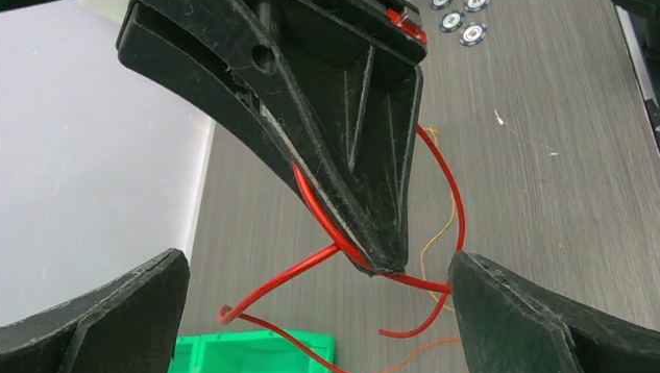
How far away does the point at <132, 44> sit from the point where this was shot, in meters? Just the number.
0.154
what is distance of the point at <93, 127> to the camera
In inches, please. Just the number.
29.5
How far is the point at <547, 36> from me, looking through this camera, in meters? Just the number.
0.592
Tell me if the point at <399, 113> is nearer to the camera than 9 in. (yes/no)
Yes.
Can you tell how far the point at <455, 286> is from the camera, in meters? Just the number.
0.143
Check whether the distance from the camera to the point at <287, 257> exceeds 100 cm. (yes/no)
No.
